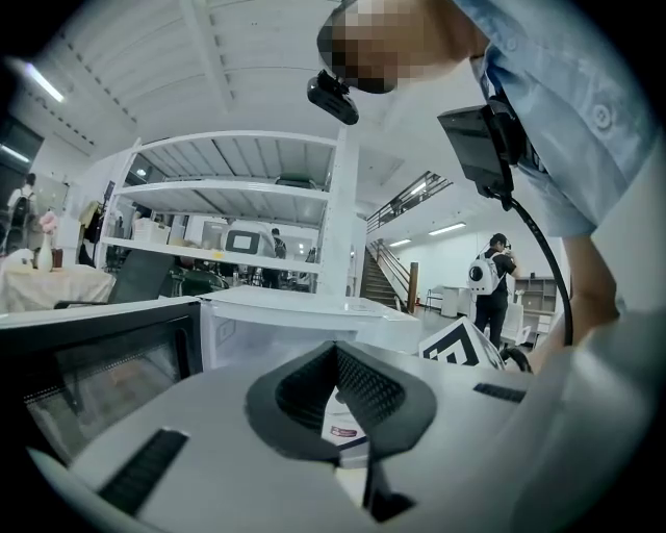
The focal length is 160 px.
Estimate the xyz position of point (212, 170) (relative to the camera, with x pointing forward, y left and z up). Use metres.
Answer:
(1.167, 1.164, 0.945)

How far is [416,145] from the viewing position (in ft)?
5.26

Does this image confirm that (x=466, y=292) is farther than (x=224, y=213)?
Yes

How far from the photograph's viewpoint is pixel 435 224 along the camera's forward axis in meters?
3.89

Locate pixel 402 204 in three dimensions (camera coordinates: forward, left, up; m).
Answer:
(4.689, -2.260, 2.046)

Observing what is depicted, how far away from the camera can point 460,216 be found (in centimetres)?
319.8

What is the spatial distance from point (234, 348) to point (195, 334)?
23.5 cm

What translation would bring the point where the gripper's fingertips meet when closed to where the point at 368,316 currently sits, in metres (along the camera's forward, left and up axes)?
(0.174, -0.060, -0.040)

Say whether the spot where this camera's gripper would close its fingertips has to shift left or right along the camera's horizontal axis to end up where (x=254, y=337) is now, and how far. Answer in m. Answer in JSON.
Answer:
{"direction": "left", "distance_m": 0.278}

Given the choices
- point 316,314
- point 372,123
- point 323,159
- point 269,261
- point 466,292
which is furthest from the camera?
point 466,292

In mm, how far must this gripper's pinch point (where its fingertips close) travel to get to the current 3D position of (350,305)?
268

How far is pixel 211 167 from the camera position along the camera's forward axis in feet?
3.68

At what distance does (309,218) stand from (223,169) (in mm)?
996

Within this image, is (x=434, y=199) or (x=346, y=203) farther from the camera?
(x=434, y=199)

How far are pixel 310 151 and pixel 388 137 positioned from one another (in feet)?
4.01

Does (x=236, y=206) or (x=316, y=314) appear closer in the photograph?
(x=316, y=314)

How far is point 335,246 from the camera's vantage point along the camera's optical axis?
1306 mm

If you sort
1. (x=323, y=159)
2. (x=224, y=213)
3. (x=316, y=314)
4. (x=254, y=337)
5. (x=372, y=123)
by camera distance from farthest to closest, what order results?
(x=372, y=123) > (x=224, y=213) > (x=323, y=159) > (x=254, y=337) > (x=316, y=314)

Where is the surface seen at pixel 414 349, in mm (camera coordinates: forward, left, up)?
(282, -168, -169)

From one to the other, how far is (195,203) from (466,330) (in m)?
1.64

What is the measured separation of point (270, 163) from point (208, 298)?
134.2cm

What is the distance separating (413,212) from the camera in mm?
3873

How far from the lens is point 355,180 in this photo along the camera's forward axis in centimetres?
137.0

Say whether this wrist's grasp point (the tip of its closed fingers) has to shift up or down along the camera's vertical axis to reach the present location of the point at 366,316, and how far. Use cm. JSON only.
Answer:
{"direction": "down", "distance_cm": 4.0}

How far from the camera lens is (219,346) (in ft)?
1.02

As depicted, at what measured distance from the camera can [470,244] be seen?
300.7 centimetres

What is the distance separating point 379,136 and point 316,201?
1.40 meters
